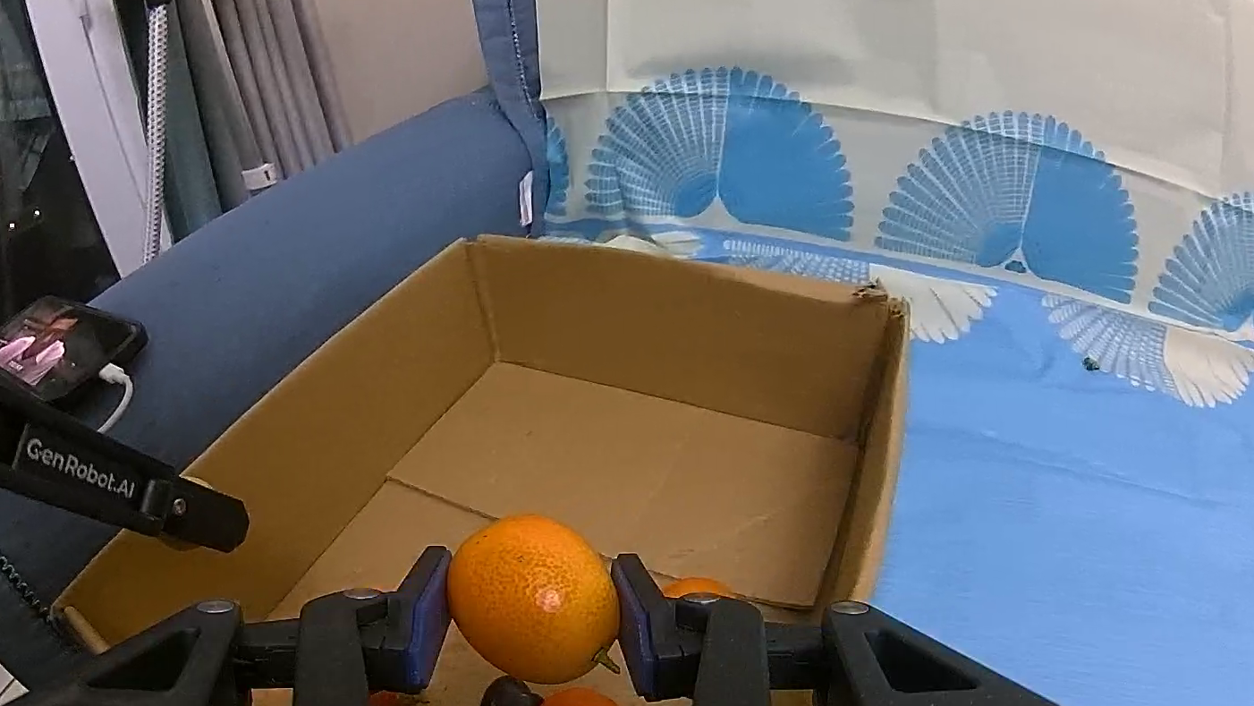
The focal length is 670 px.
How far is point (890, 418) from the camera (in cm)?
24.8
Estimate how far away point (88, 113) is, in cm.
83.9
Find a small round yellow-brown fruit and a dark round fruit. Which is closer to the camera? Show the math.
Small round yellow-brown fruit: pixel (532, 600), depth: about 11.6 cm
Dark round fruit: pixel (507, 705), depth: about 25.6 cm
Compare the depths: 11.6 < 25.6
Answer: small round yellow-brown fruit
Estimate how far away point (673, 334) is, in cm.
39.4
